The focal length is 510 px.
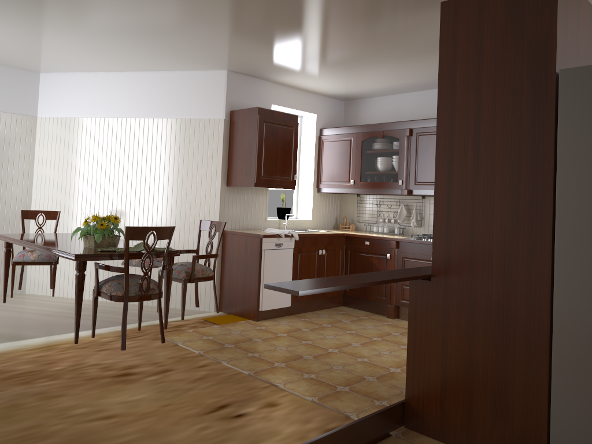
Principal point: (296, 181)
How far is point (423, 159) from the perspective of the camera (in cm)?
517

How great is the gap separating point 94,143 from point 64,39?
4.53 feet

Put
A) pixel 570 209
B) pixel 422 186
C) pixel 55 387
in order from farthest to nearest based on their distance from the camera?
pixel 422 186 → pixel 55 387 → pixel 570 209

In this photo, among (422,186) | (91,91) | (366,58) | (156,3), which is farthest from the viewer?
(91,91)

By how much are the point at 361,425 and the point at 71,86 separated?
4790mm

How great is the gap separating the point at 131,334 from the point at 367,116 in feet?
12.1

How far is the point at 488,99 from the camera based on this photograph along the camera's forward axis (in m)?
2.41

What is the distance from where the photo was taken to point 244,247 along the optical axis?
4937 mm

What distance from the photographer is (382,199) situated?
19.8 feet

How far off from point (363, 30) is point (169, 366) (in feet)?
9.09

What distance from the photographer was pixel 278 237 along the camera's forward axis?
4902mm

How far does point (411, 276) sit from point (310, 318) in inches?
106

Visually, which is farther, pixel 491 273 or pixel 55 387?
pixel 55 387

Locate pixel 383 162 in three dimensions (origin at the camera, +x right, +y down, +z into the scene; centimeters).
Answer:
(94, -20, 551)

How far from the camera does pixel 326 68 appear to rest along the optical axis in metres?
4.98

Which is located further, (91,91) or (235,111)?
(91,91)

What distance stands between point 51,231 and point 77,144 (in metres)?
0.99

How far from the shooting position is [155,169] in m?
5.34

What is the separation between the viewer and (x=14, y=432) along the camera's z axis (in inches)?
94.2

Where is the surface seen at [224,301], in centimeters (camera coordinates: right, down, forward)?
(-72, 120, 511)

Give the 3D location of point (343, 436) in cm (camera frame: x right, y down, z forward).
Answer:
(21, 114, 229)

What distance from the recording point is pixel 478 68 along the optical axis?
2.45m

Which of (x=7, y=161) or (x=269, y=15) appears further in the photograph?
(x=7, y=161)
